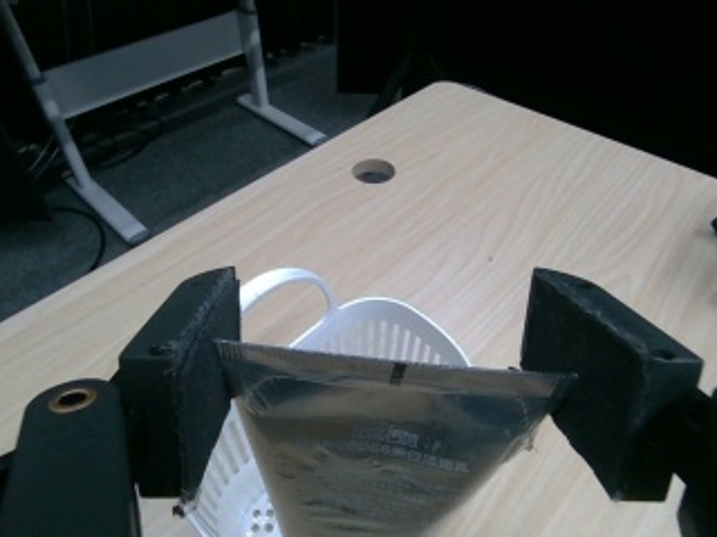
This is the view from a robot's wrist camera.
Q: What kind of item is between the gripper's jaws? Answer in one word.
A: Tube
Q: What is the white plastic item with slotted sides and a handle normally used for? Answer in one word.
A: Storage
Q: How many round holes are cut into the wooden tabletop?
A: Just one
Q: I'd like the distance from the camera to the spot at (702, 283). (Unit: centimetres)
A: approx. 44.6 cm
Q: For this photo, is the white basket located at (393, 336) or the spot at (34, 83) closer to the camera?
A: the white basket located at (393, 336)
